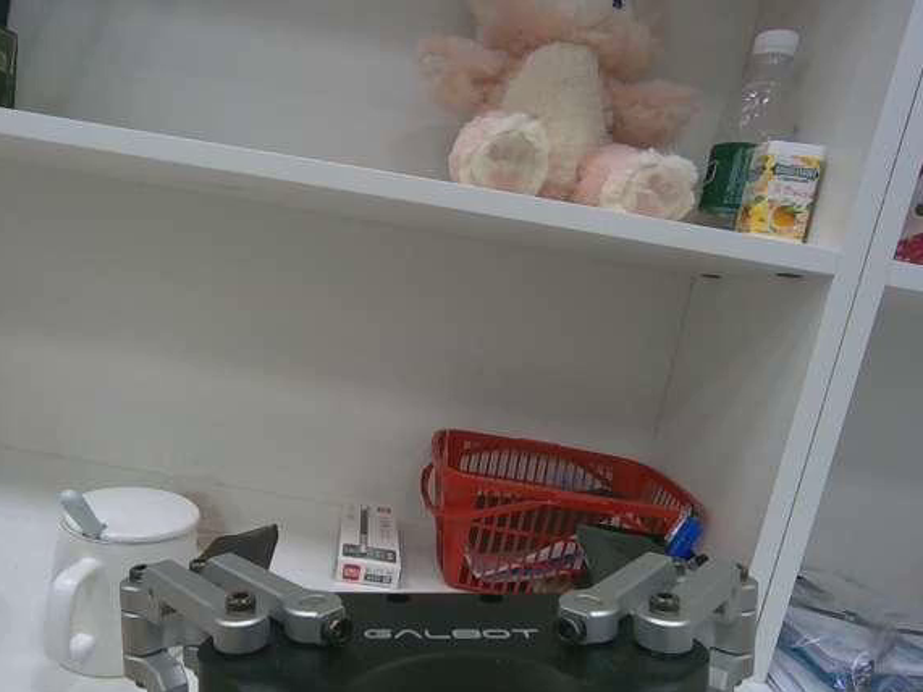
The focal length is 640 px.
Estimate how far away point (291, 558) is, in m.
0.594
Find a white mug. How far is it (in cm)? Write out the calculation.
Location: (152, 524)
Endpoints: (106, 676), (135, 489)
Size in pixels = sqrt((135 - 106)^2 + (676 - 489)^2) = 189 px
Real size: about 12.0 cm
Depth = focal length * real size / size in pixels = 640 * 12.0 / 189 = 40.6 cm
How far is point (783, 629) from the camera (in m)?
0.530
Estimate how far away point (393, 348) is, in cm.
71.4
